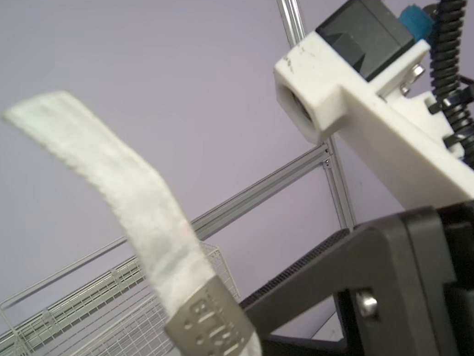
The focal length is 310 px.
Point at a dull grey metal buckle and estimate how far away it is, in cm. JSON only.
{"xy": [210, 329], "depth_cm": 8.2}
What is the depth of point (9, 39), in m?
0.405
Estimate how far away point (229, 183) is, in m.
0.619
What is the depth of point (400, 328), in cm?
8.4
